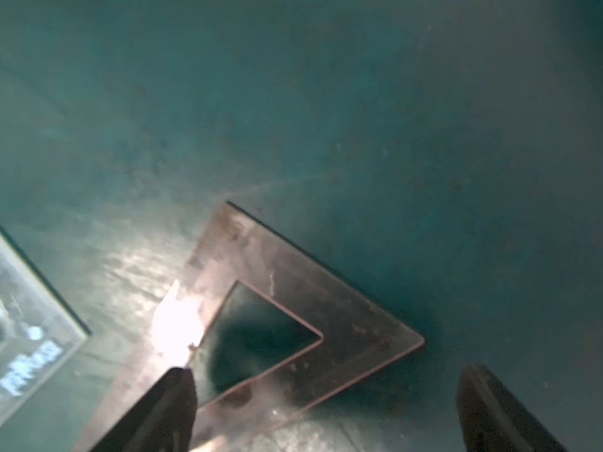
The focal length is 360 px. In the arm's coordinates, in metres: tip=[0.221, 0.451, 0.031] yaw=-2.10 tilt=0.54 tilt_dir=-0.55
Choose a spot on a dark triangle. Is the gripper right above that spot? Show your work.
Dark triangle: pixel (292, 274)
Going straight down, the gripper lands at: (315, 365)
Offset right in the image ≈ -0.008 m
Offset up in the image ≈ 0.027 m
Image right, in the arm's axes = (cos(yaw), sin(yaw)) = (cos(-2.10), sin(-2.10)) = (-0.505, -0.863)
Image up, in the arm's axes = (-sin(yaw), cos(yaw)) = (0.863, -0.505)
Move = offset right × image right + offset up × image up = -0.008 × (-0.505, -0.863) + 0.027 × (0.863, -0.505) = (0.027, -0.007) m
Target = tip + move = (0.221, 0.451) + (0.027, -0.007) = (0.248, 0.444) m
Distance to move = √(0.027² + (-0.007)²) = 0.028 m
Lined up (within 0.02 m)? 0.028 ≥ 0.02, so no
